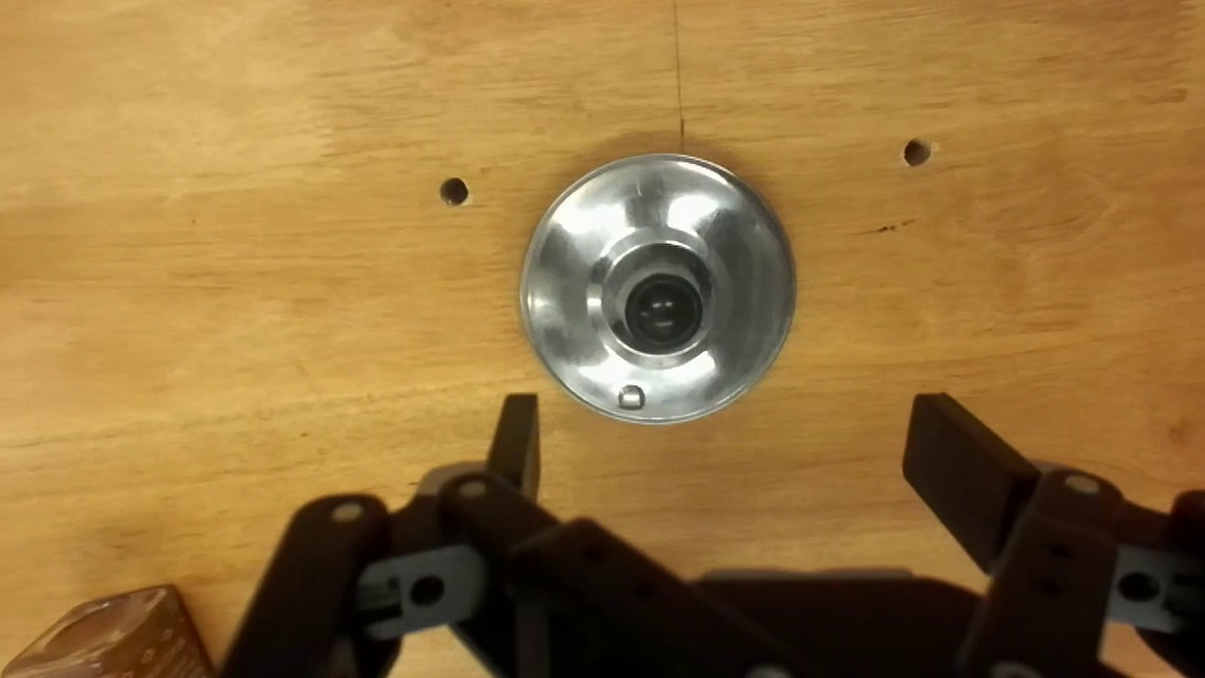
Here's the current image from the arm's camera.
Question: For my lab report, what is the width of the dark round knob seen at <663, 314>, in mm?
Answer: 26 mm

